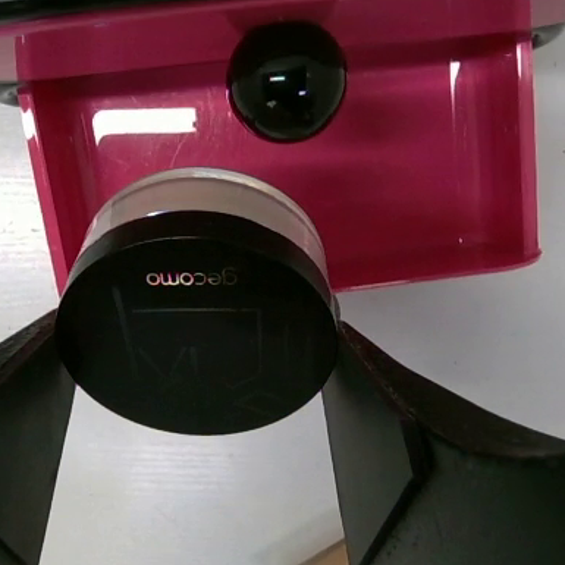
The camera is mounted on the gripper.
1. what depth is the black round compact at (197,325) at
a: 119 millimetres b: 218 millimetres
a: 119 millimetres
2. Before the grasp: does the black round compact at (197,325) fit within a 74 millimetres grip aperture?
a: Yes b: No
a: Yes
